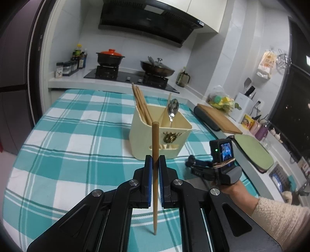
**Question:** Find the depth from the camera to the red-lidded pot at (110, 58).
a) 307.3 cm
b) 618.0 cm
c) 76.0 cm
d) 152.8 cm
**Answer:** c

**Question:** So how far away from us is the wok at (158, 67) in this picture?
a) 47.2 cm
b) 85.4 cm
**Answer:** b

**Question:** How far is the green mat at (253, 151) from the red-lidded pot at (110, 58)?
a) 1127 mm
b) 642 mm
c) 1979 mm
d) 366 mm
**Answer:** a

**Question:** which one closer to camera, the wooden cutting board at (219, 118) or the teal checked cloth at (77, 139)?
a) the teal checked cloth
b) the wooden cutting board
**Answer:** a

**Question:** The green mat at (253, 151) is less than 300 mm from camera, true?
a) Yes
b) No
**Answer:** b

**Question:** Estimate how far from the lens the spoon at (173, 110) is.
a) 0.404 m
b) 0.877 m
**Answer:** a

